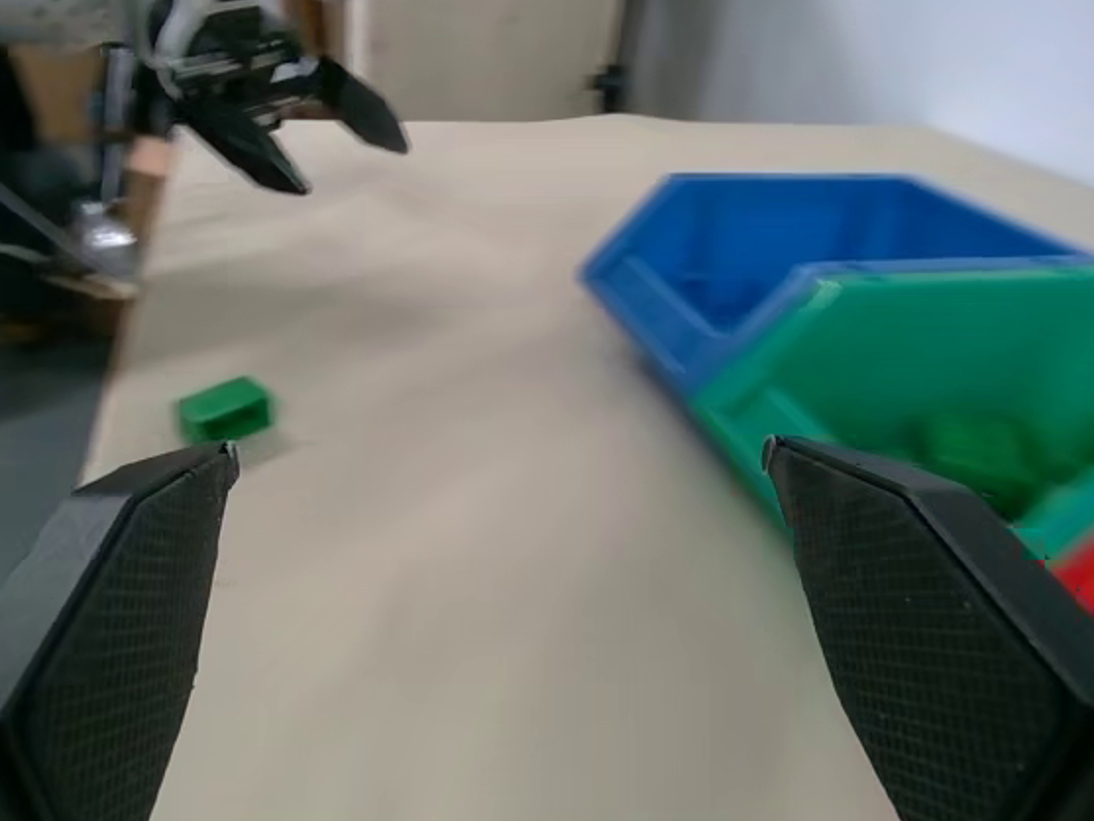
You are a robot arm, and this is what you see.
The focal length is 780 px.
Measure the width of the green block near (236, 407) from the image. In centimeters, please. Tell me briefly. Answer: The green block near (236, 407) is approximately 2.2 centimetres in width.
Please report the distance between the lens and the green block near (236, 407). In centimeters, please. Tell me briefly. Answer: Measured from the camera, the green block near (236, 407) is 28.2 centimetres away.
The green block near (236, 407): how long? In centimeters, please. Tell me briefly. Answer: End to end, the green block near (236, 407) spans about 3.3 centimetres.
